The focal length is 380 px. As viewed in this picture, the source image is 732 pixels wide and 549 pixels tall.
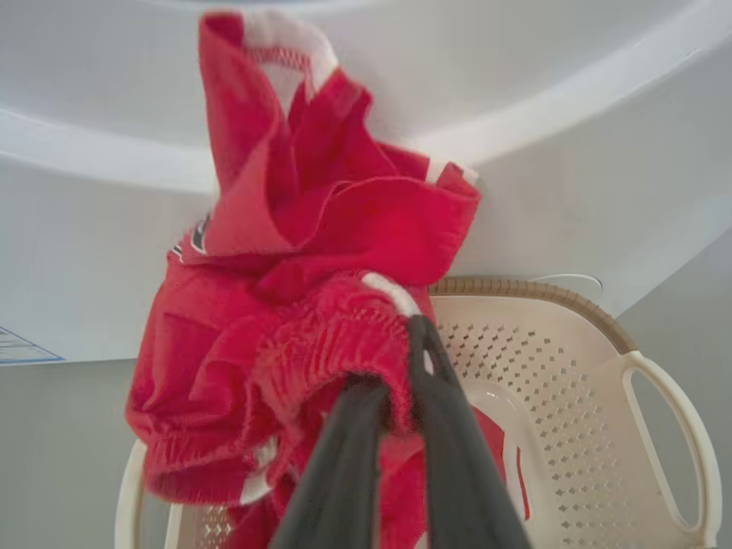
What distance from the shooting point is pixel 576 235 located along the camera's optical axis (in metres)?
0.20

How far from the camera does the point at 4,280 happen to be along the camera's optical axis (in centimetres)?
20.3

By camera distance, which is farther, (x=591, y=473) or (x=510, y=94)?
(x=591, y=473)

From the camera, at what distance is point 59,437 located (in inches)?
13.66

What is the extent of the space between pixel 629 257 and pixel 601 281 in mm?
30

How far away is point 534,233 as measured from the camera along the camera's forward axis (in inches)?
7.90

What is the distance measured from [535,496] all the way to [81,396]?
0.41m

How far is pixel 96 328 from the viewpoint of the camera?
0.849 feet

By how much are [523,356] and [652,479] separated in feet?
0.34

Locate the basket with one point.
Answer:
(668,426)

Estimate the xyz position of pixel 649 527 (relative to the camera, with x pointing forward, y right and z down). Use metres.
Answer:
(0.187, 0.157, 0.141)

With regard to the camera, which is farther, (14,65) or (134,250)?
(134,250)

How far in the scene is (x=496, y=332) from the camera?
0.26 meters

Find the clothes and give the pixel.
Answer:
[280,304]

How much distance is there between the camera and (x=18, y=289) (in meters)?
0.21

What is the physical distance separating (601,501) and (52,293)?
1.154 ft

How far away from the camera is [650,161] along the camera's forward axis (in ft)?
0.51

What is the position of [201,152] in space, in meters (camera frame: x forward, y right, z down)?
(0.164, -0.070, -0.052)
